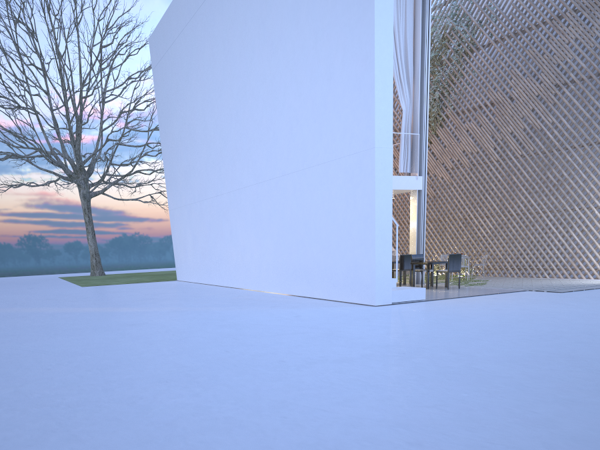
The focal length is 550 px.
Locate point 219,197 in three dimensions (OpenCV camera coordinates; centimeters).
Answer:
(-125, -38, 938)

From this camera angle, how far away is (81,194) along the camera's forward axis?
17.2 metres

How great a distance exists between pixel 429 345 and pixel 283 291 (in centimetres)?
426

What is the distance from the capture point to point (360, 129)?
5709mm

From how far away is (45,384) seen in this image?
2.63 meters

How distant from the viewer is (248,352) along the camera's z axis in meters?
3.26

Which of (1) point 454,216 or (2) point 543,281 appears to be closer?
(2) point 543,281

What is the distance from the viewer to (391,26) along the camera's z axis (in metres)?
5.60

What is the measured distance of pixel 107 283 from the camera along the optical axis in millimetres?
12276

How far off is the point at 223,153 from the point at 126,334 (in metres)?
5.12

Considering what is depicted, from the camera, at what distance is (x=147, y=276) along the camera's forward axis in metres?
15.3

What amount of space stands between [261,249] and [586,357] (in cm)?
563

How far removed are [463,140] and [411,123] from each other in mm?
1955

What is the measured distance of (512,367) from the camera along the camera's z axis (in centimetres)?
253

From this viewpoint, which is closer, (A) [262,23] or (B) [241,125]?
(A) [262,23]

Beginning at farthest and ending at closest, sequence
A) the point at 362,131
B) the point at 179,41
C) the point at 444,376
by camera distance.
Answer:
the point at 179,41
the point at 362,131
the point at 444,376

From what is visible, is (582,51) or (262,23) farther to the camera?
(582,51)

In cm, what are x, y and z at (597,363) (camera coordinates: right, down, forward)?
(142, 61, 255)

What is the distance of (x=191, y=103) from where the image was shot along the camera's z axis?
406 inches

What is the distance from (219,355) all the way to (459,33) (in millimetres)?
8169

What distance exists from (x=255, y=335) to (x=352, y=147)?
8.29ft

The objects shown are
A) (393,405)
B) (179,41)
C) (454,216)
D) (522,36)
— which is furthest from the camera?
(179,41)

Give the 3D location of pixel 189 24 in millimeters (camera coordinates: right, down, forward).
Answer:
(-1669, -2813, 10085)
